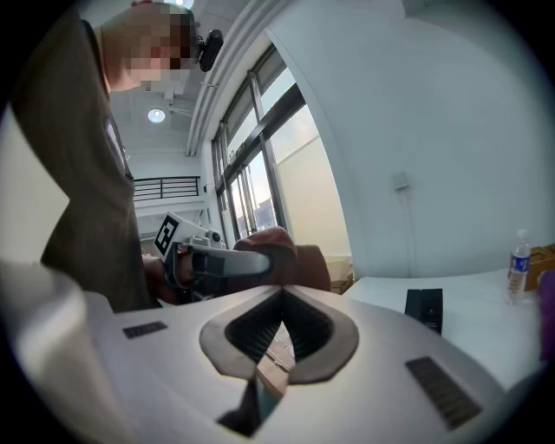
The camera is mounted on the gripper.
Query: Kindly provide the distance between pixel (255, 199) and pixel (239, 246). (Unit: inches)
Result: I'd say 80.0 inches.
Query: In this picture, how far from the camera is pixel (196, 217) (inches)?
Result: 161.5 inches, roughly.
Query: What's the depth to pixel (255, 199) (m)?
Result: 2.130 metres from the camera.
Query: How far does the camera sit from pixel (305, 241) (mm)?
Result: Roughly 1470 millimetres.
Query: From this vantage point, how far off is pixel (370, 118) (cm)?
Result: Pixel (370, 118) sits about 55.5 centimetres away.
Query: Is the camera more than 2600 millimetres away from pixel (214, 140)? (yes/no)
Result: yes
